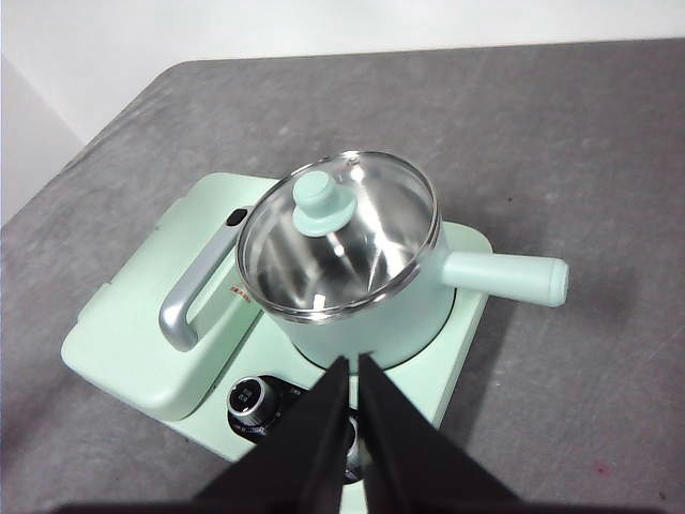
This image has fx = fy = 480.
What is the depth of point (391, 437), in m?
0.082
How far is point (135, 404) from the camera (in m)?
0.405
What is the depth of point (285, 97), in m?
0.810
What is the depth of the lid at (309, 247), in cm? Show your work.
True size ≈ 15.4 cm
Edge pixels: (242, 276), (434, 195)
Apparent size = √((434 - 242)² + (276 - 195)²) = 208 px
Depth = focal length · true size / apparent size = 480 · 15.4 / 208 = 35.5 cm
